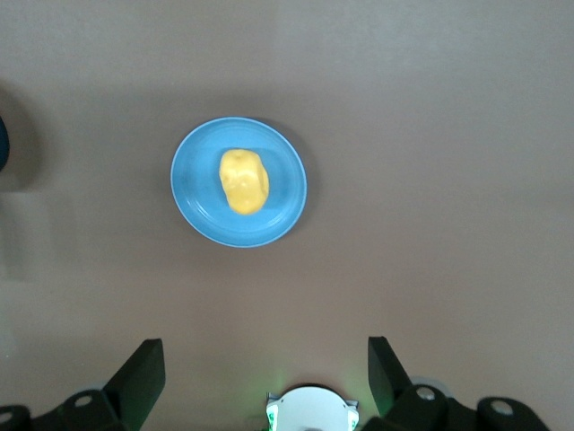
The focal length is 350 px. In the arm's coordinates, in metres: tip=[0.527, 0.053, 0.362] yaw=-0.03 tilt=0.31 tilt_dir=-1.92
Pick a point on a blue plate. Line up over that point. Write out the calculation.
Blue plate: pixel (282, 210)
Where the gripper would land: (303, 156)
Offset right in the image ~ -0.031 m
Offset up in the image ~ -0.081 m
Image right, in the arm's axes = (cos(yaw), sin(yaw)) = (cos(-0.03), sin(-0.03)) = (1.000, -0.030)
Image up, in the arm's axes = (-sin(yaw), cos(yaw)) = (0.030, 1.000)
Move = offset right * image right + offset up * image up = -0.031 * (1.000, -0.030) + (-0.081) * (0.030, 1.000) = (-0.033, -0.080) m
New position = tip + move = (0.527, 0.053) + (-0.033, -0.080) = (0.494, -0.027) m
Distance to move = sqrt((-0.033)**2 + (-0.080)**2) = 0.087 m
Lined up already (within 0.02 m)? 0.087 >= 0.02, so no
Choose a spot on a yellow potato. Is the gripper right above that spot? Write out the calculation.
Yellow potato: pixel (245, 180)
Where the gripper would land: (303, 156)
Offset right in the image ~ -0.075 m
Offset up in the image ~ -0.020 m
Image right, in the arm's axes = (cos(yaw), sin(yaw)) = (cos(-0.03), sin(-0.03)) = (1.000, -0.030)
Image up, in the arm's axes = (-sin(yaw), cos(yaw)) = (0.030, 1.000)
Move = offset right * image right + offset up * image up = -0.075 * (1.000, -0.030) + (-0.020) * (0.030, 1.000) = (-0.076, -0.018) m
New position = tip + move = (0.527, 0.053) + (-0.076, -0.018) = (0.451, 0.035) m
Distance to move = sqrt((-0.076)**2 + (-0.018)**2) = 0.078 m
Lined up (within 0.02 m)? 0.078 >= 0.02, so no
